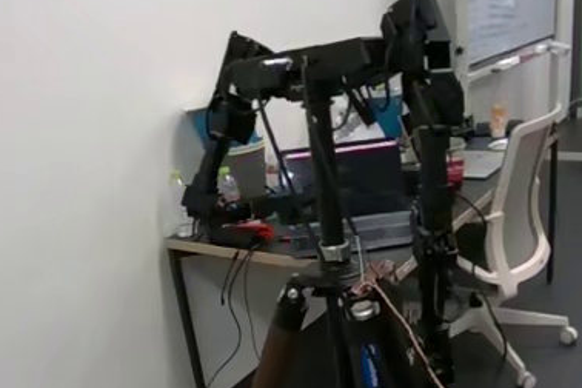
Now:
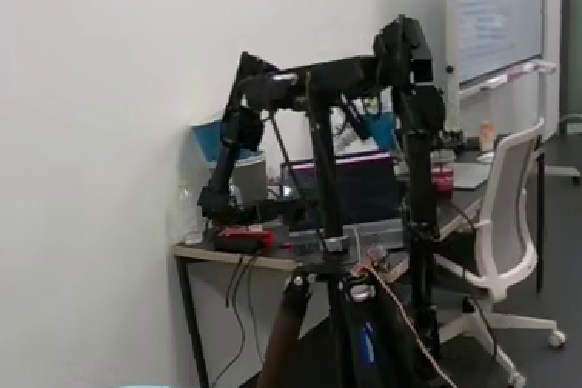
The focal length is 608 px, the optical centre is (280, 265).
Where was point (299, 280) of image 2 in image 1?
[294, 293]
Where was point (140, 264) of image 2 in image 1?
[131, 258]
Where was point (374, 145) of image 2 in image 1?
[380, 132]
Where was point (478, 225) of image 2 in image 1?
[489, 217]
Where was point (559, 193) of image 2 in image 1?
[570, 179]
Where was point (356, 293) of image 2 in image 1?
[358, 311]
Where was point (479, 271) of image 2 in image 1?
[489, 266]
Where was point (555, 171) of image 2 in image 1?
[566, 157]
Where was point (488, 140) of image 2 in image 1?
[499, 126]
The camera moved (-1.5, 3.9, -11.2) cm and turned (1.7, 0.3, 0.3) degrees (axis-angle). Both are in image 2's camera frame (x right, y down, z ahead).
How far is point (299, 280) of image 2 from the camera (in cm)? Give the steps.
In image 1: (294, 293)
Lens distortion: small
With the camera's turn undone = (294, 293) rotated by (-1.7, -0.3, -0.3) degrees = (291, 311)
Disparity in y = 311 - 280 = 31 px
Pixels from centre = 311 - 265 = 46 px
Depth = (focal length * move down - pixels from centre * move ahead) / disparity = (608 * 3.9 - 46 * (-11.2)) / 31 = (2371.2 - (-515.2)) / 31 = 2886.4 / 31 = 93.1 cm
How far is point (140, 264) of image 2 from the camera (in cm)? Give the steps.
In image 1: (131, 258)
Lens distortion: small
With the camera's turn undone = (131, 258) rotated by (-1.7, -0.3, -0.3) degrees = (128, 277)
Disparity in y = 277 - 264 = 13 px
Pixels from centre = 277 - 265 = 12 px
Depth = (focal length * move down - pixels from centre * move ahead) / disparity = (608 * 3.9 - 12 * (-11.2)) / 13 = (2371.2 - (-134.4)) / 13 = 2505.6 / 13 = 192.7 cm
